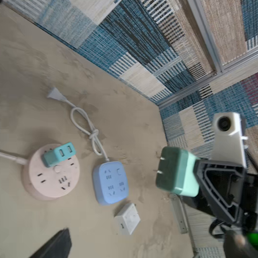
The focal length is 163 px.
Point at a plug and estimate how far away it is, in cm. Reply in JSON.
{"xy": [176, 175], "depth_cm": 15.4}
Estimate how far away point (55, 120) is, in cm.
39.2
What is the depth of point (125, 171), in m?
0.532
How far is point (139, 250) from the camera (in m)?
0.462
